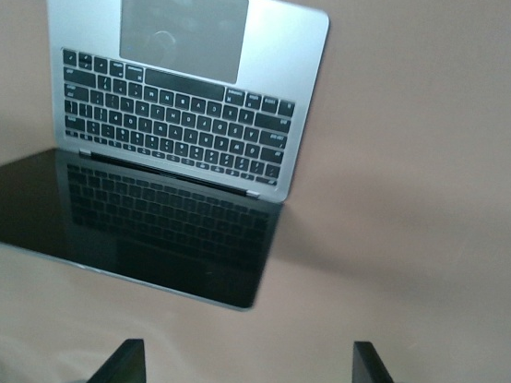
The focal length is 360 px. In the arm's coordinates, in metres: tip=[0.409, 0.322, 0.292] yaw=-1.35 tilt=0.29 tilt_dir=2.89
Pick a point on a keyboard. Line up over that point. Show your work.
Keyboard: pixel (138, 109)
Where the gripper would land: (296, 180)
Gap right in the picture ≈ -0.186 m
Gap up in the picture ≈ 0.085 m
Picture right, in the arm's axes = (cos(yaw), sin(yaw)) = (cos(-1.35), sin(-1.35)) = (0.219, -0.976)
Picture up, in the arm's axes = (-sin(yaw), cos(yaw)) = (0.976, 0.219)
Move = gap right × picture right + gap up × picture up = -0.186 × (0.219, -0.976) + 0.085 × (0.976, 0.219) = (0.042, 0.200) m
Target = tip + move = (0.409, 0.322) + (0.042, 0.200) = (0.451, 0.522) m
Distance to move = √(0.042² + 0.200²) = 0.204 m
Lined up before moving (within 0.02 m)? 0.204 ≥ 0.02, so no
